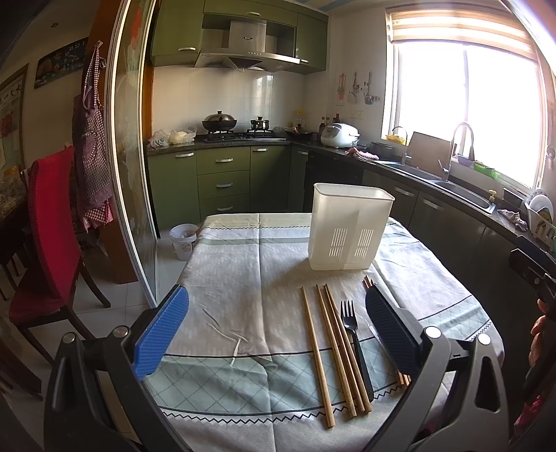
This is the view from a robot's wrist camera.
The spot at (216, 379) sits 0.205m from the camera.
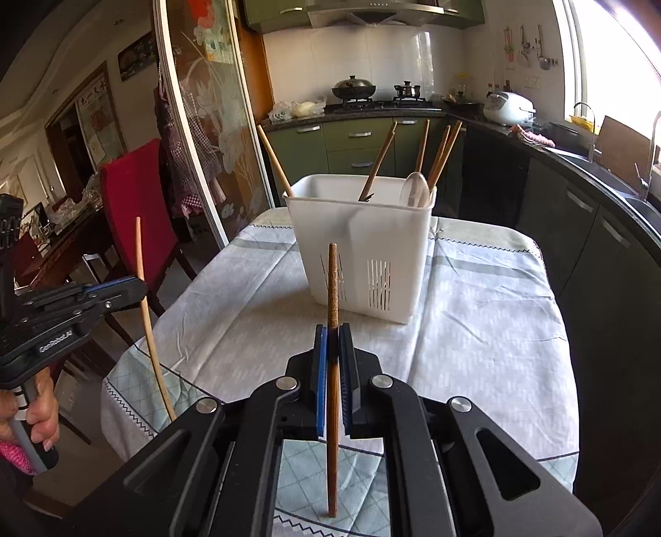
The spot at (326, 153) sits 1.606m from the camera.
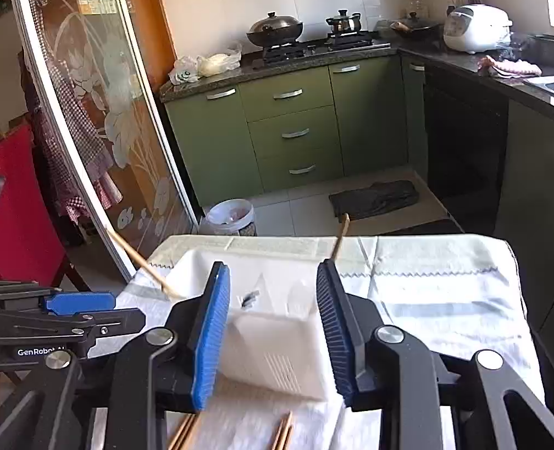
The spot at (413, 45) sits 1.442m from the camera.
